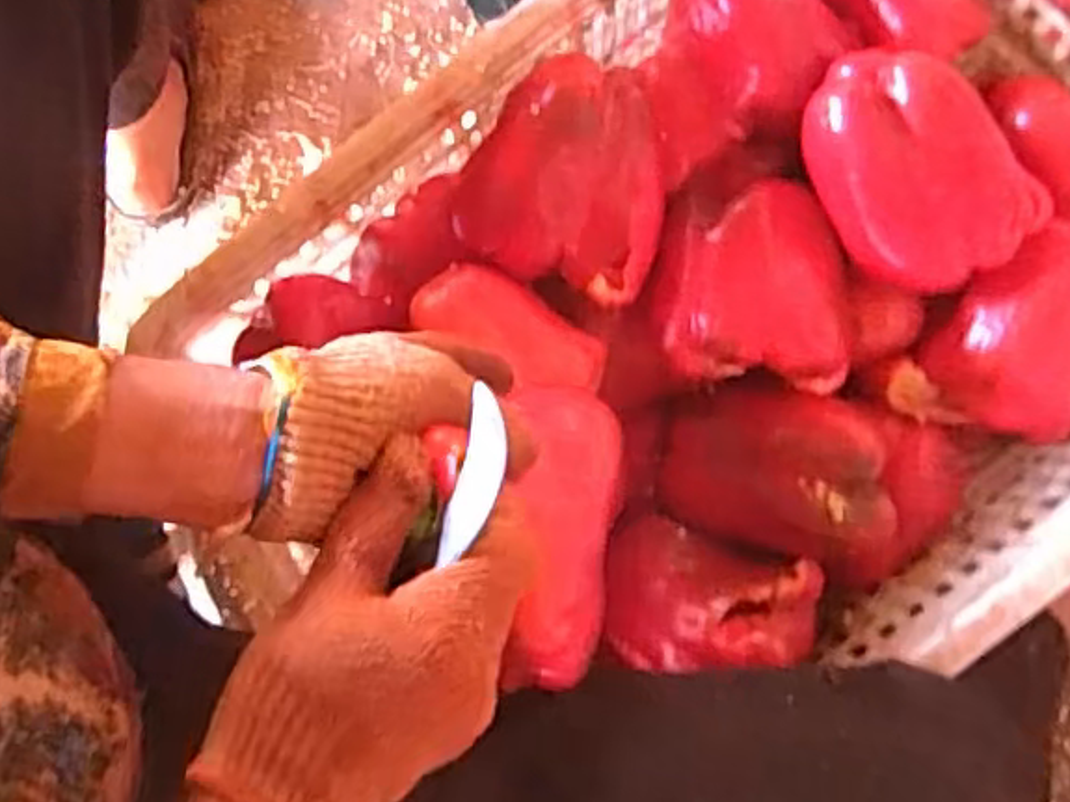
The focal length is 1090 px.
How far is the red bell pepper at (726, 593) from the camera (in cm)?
55.0
